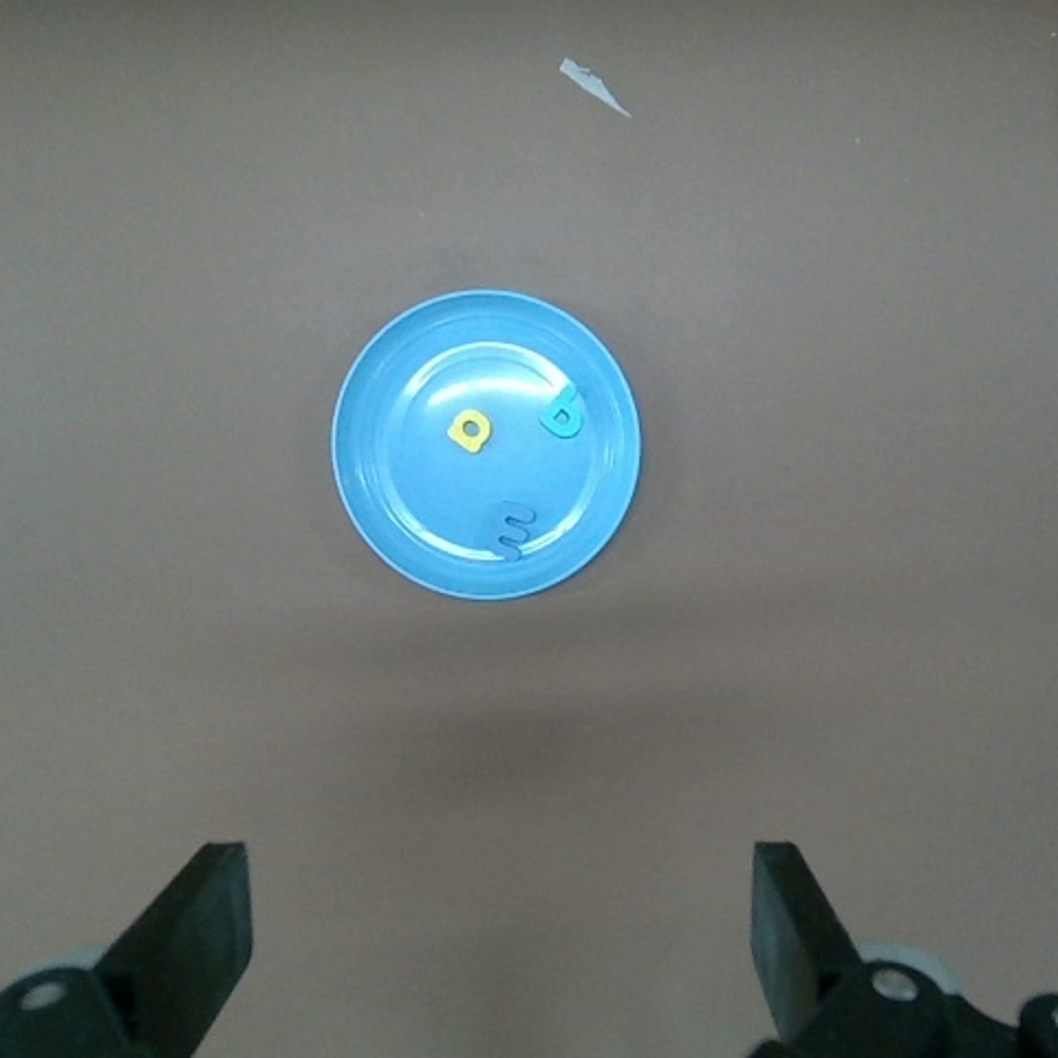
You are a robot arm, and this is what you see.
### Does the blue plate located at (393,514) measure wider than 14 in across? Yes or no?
no

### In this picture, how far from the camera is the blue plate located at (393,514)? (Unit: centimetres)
56.4

